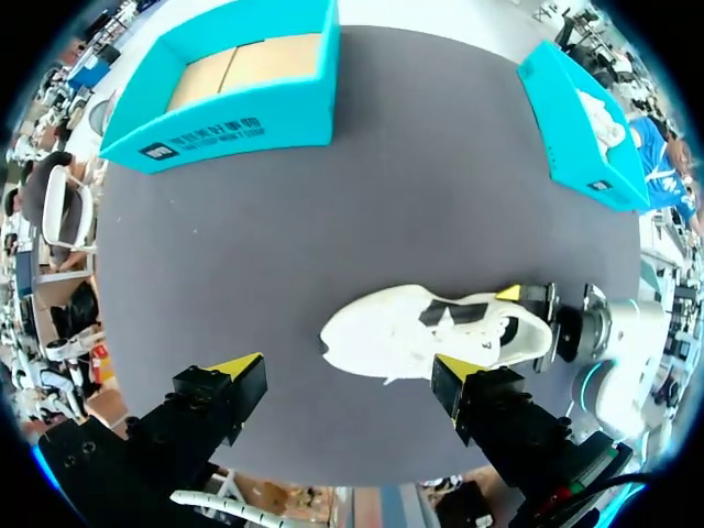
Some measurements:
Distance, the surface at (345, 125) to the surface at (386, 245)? ~185mm.
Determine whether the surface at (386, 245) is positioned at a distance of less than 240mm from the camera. No.
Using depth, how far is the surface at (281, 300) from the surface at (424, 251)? ~206mm.
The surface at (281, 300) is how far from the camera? ~308mm.
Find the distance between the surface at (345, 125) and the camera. ~292mm.
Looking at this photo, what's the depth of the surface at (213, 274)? ~306mm.
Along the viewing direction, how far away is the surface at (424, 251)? ~303mm.
